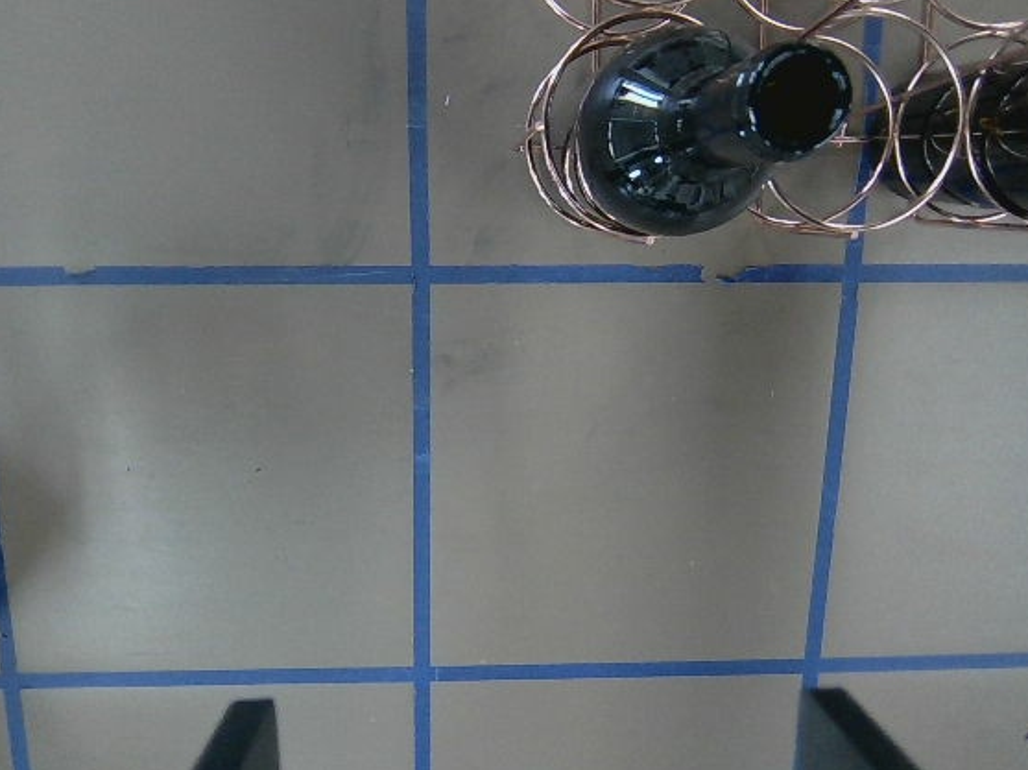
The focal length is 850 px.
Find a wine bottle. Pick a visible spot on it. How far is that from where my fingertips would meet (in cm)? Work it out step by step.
Where the fingertips would meet: at (533, 712), depth ≈ 16.0 cm
Wine bottle: at (689, 119), depth ≈ 25.5 cm
Forward = object depth - fingertip depth = 25.5 - 16.0 = 9.5 cm
Right of the fingertips ≈ 5.3 cm
Down from the fingertips ≈ -14.2 cm
Straight-line distance = √(forward² + right² + down²) = √(9.5² + 5.3² + (-14.2)²) = 17.9 cm
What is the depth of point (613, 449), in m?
0.488
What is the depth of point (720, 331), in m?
0.475
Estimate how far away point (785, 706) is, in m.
0.528
